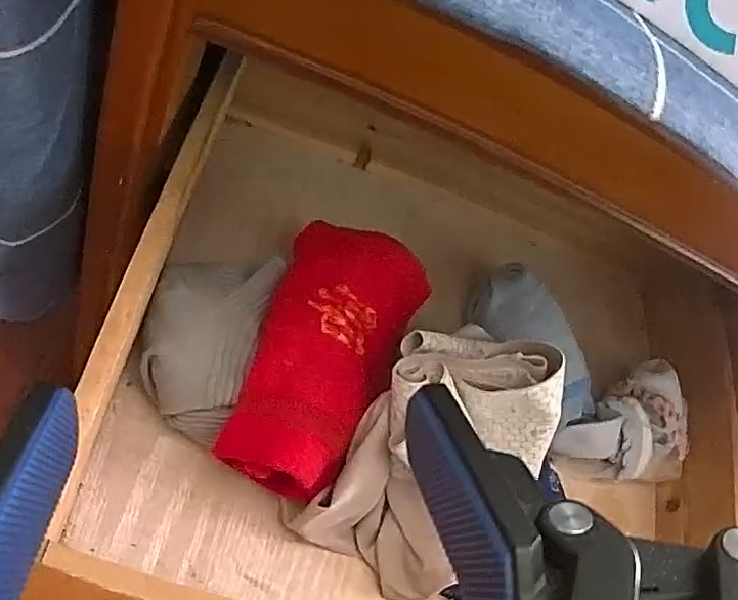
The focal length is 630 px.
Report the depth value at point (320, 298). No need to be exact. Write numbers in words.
two hundred eighty-two millimetres
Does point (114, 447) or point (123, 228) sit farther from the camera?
point (123, 228)
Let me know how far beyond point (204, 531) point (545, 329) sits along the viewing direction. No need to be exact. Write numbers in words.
eighty-five millimetres
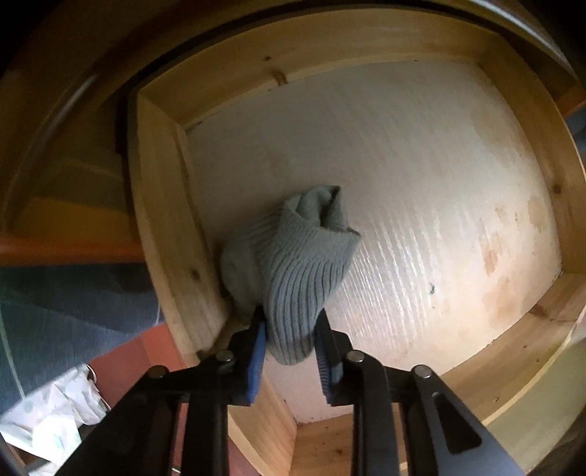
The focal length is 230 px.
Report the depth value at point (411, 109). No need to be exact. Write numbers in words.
one hundred twenty-four millimetres
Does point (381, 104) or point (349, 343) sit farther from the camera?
point (381, 104)
